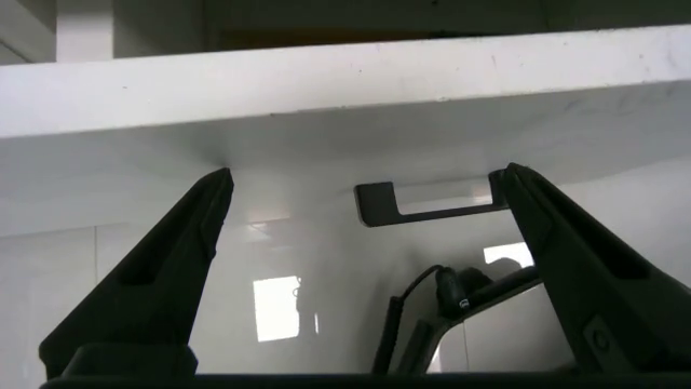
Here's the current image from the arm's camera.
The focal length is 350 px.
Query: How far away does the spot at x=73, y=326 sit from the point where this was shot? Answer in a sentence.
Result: From where the picture was taken, the spot at x=73, y=326 is about 68 mm away.
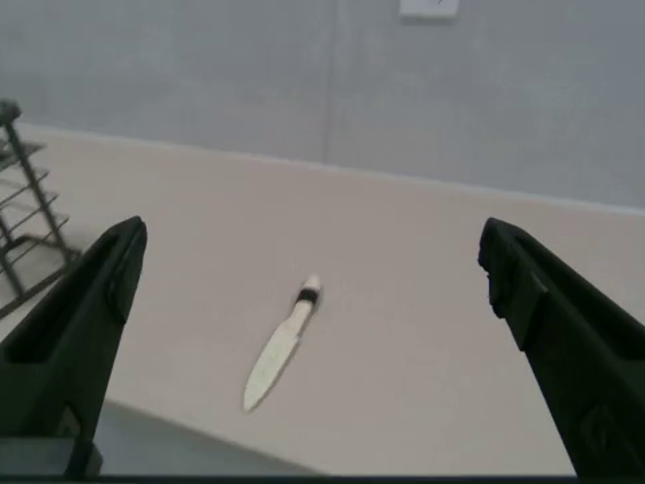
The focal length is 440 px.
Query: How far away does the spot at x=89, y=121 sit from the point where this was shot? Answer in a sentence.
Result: From where the picture was taken, the spot at x=89, y=121 is about 966 mm away.
